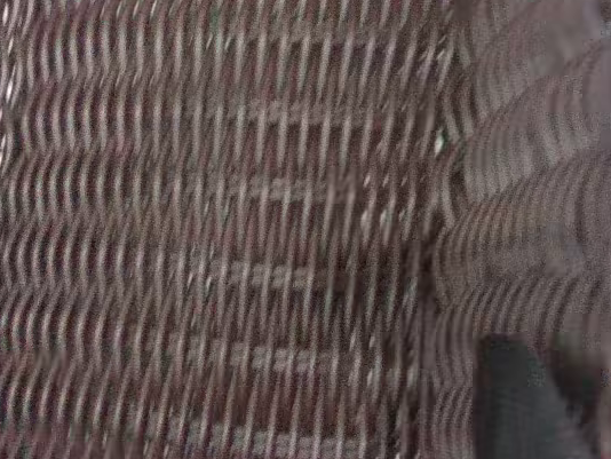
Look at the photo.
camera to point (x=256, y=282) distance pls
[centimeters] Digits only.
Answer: 19.7
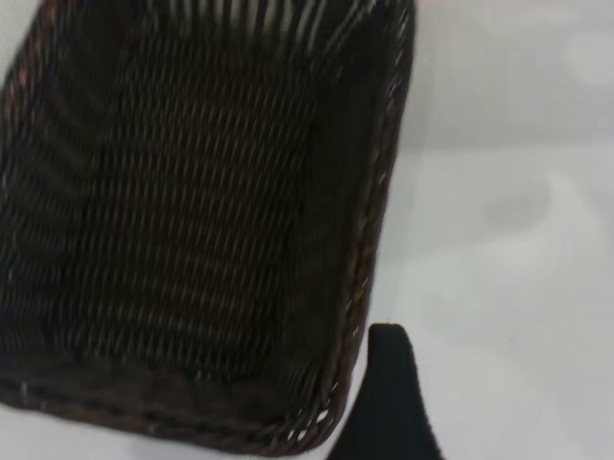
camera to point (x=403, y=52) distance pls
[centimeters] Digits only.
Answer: 33.6
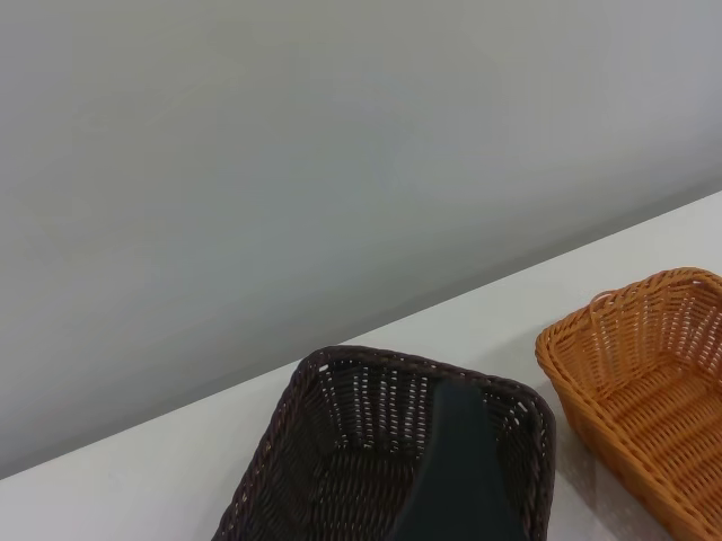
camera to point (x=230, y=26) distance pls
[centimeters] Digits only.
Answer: 53.0
